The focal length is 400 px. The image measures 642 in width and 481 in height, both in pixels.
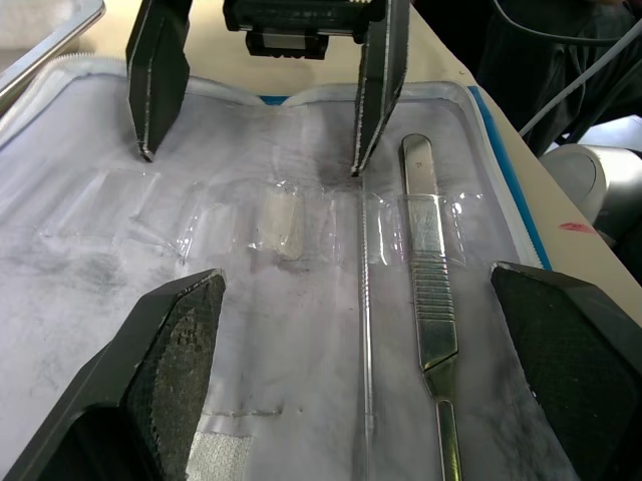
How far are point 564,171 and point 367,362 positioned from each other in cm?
30.8

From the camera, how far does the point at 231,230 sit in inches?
5.06

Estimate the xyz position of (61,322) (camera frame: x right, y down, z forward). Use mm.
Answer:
(-71, 22, 106)

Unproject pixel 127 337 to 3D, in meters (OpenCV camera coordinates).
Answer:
(-0.032, 0.016, 0.064)

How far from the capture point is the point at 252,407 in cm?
9.1

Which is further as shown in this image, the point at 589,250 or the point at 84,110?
the point at 84,110

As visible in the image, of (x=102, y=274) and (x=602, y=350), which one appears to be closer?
(x=602, y=350)

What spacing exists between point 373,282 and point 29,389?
90mm

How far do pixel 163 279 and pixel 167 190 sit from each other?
1.64 inches

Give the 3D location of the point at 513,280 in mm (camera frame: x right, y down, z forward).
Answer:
(43, 9, 89)

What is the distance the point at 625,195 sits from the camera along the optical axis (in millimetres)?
284

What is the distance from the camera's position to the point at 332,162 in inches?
5.93

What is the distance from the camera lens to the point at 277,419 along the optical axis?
88 mm

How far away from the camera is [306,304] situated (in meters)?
0.109

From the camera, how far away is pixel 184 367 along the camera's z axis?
0.236 feet

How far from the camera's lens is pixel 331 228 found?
127mm

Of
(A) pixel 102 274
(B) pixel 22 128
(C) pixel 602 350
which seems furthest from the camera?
(B) pixel 22 128

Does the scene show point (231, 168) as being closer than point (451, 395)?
No

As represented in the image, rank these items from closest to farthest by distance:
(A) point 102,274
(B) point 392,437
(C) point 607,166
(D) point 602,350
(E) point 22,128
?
(D) point 602,350
(B) point 392,437
(A) point 102,274
(E) point 22,128
(C) point 607,166

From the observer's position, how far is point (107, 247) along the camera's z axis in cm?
12.4

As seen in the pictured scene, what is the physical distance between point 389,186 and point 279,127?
59 millimetres

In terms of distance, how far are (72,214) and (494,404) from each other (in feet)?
0.459

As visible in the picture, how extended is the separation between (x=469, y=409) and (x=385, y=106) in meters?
0.094
